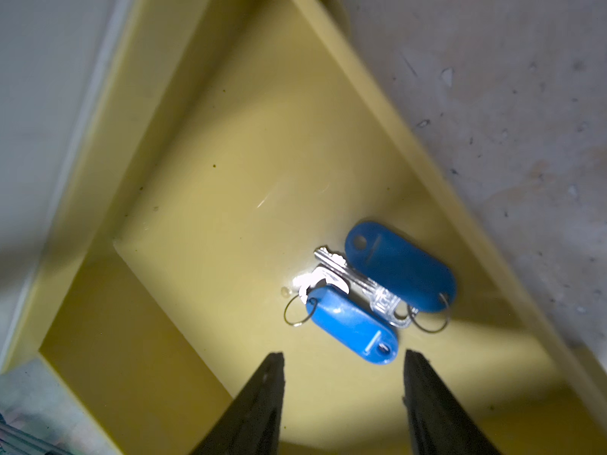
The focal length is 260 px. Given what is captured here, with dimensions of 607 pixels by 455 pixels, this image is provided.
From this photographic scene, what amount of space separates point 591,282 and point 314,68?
125 mm

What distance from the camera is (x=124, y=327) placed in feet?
0.56

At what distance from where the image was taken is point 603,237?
72 millimetres

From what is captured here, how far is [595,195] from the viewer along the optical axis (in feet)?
0.23

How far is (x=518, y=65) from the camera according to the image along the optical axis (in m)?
0.07

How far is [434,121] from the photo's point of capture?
0.09 metres

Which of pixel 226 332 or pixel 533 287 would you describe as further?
pixel 226 332

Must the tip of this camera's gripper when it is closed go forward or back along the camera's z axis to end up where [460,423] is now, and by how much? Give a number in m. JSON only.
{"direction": "back", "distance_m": 0.038}

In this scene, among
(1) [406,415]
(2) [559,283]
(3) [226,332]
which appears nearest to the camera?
(2) [559,283]

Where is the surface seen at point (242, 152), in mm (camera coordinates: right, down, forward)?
(-27, -32, 122)

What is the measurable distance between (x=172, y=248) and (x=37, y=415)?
1.509 ft

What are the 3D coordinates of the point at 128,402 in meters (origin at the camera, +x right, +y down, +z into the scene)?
(-0.095, 0.090, 0.157)

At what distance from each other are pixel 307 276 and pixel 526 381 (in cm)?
10.3

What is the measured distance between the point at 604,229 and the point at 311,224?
4.22 inches

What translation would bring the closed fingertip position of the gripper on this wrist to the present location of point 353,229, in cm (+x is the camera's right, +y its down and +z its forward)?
(0.9, -4.8, 1.5)

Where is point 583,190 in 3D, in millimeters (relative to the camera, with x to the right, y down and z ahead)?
(92, -11, 72)

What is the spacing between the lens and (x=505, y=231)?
0.281 feet

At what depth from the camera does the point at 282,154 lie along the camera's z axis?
116mm

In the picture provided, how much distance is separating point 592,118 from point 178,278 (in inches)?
8.17

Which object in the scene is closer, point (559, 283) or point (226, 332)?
point (559, 283)

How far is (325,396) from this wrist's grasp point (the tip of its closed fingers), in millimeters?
70

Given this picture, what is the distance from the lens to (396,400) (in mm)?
128

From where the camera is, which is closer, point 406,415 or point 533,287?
point 533,287

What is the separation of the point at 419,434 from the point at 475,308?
0.05 m

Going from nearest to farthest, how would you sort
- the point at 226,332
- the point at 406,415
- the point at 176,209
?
the point at 406,415, the point at 176,209, the point at 226,332

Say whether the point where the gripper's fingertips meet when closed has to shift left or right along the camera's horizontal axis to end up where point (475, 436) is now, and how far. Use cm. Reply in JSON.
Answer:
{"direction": "right", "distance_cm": 2.5}

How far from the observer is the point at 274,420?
0.288 feet
